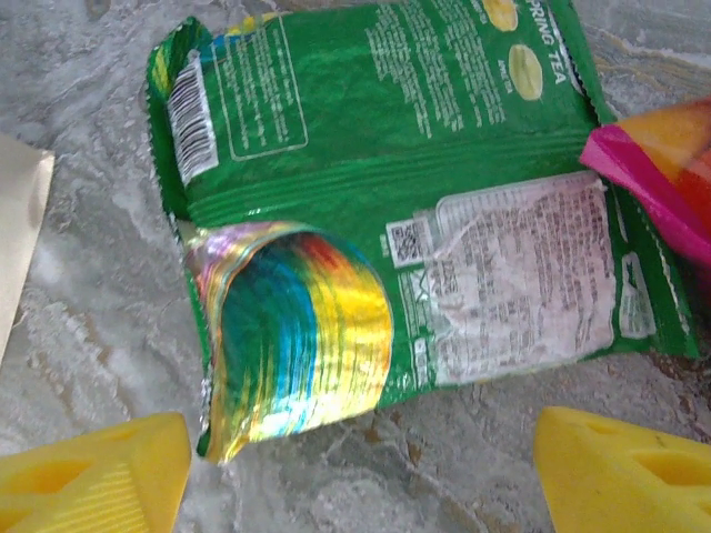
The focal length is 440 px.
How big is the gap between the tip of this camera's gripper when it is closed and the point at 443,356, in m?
0.04

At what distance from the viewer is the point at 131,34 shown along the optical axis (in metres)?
0.17

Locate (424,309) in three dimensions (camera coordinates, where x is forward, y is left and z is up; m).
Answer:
(0.119, -0.019, -0.012)

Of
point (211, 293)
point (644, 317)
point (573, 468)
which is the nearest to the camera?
point (573, 468)

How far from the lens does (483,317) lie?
0.12 metres

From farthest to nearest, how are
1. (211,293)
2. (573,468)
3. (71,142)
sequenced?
(71,142)
(211,293)
(573,468)

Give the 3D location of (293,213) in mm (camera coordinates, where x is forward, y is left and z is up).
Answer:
(114, 17, 14)

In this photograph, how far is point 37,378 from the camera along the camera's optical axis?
0.499 ft

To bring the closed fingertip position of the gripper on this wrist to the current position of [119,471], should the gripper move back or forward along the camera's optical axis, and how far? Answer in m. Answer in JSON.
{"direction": "back", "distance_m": 0.024}

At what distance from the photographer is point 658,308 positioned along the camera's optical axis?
13.7 centimetres

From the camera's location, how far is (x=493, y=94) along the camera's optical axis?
0.12 meters

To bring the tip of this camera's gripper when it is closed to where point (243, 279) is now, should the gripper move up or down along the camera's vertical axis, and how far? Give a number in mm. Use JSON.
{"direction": "up", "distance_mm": 32}

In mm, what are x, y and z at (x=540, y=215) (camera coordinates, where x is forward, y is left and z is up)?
(126, -54, 15)

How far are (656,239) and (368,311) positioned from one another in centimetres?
9.0

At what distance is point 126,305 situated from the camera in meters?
0.15

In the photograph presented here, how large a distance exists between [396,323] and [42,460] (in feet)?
0.26

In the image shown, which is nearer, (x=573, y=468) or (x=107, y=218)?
(x=573, y=468)

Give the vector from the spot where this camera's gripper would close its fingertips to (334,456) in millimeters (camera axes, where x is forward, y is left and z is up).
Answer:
(54, 9, -29)

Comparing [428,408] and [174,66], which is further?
[428,408]

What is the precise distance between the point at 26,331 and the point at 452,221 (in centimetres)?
15.3

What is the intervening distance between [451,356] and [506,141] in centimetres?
6.4

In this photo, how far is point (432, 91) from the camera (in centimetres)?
12.3

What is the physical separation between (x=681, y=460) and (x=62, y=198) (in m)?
0.19

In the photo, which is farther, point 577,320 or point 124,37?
point 124,37

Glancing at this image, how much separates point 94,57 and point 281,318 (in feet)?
0.44

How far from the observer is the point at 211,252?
4.64 inches

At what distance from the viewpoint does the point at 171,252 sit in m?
0.16
